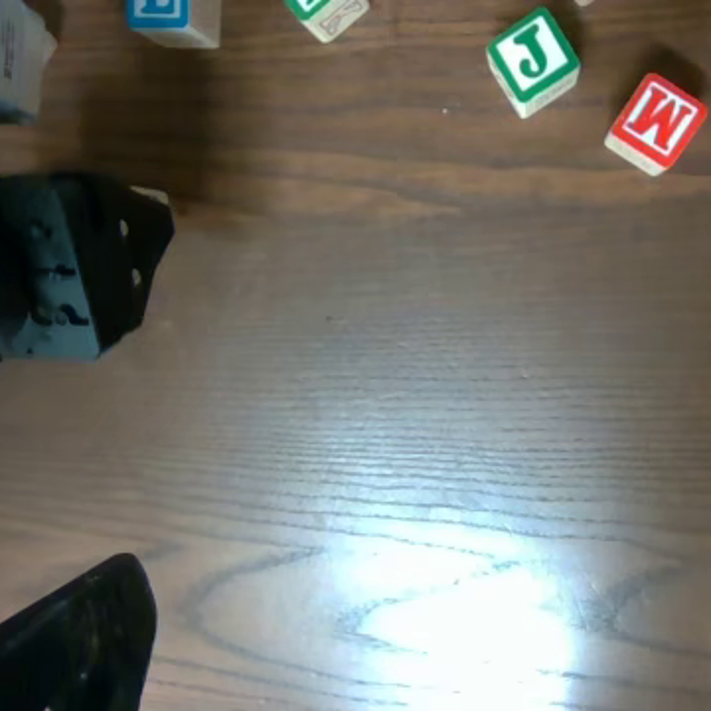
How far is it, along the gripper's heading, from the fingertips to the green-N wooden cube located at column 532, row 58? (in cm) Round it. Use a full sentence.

Looking down the gripper's axis, the fingertips are behind the green-N wooden cube located at column 532, row 58 by 23 centimeters.

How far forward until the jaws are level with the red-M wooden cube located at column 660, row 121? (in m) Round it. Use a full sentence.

Along the gripper's pointing direction, the red-M wooden cube located at column 660, row 121 lies ahead of the fingertips by 0.21 meters.

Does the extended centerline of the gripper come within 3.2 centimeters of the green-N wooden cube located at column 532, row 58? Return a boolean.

false

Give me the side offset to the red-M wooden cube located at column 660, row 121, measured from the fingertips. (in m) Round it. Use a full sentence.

The TCP must translate sideways to align with the red-M wooden cube located at column 660, row 121, by 0.09 meters to the right.

